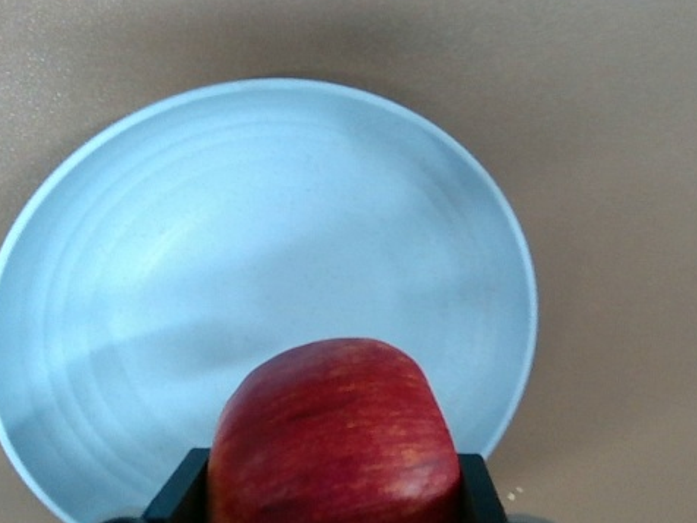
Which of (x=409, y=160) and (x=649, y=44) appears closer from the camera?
(x=409, y=160)

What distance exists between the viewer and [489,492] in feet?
0.424

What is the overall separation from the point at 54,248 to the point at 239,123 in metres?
0.073

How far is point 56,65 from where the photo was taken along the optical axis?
0.619 feet

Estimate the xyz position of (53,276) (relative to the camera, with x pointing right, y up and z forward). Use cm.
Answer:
(-9.9, -0.5, 19.4)

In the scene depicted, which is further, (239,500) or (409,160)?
(409,160)

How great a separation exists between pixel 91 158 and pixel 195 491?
10.6 centimetres

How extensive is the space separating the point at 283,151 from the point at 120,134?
52mm

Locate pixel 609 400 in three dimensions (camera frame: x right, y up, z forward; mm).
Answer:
(135, -72, 284)

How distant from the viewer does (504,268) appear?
0.223m

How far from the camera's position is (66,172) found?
0.179 metres

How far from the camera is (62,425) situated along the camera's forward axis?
0.690 ft

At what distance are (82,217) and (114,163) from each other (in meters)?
0.022

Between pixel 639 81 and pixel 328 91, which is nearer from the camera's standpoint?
pixel 328 91

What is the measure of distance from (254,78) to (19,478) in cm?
18.2

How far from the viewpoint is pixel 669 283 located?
269mm

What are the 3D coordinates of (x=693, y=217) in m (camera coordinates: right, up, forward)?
(0.163, 0.021, 0.261)

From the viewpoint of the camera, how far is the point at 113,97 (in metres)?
0.195

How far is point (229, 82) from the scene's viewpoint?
20.1 centimetres

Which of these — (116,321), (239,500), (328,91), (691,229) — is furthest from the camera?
(691,229)

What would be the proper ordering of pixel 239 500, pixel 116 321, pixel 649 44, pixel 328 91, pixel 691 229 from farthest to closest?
pixel 691 229 → pixel 649 44 → pixel 116 321 → pixel 328 91 → pixel 239 500

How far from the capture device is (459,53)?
0.704ft

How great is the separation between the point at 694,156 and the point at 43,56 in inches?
10.34
